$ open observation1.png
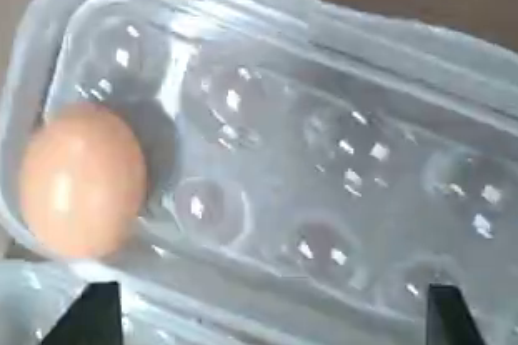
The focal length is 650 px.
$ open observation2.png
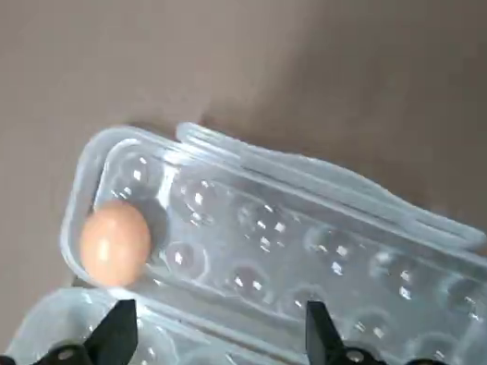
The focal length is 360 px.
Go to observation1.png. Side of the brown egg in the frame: left.
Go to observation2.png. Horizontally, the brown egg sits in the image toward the left.
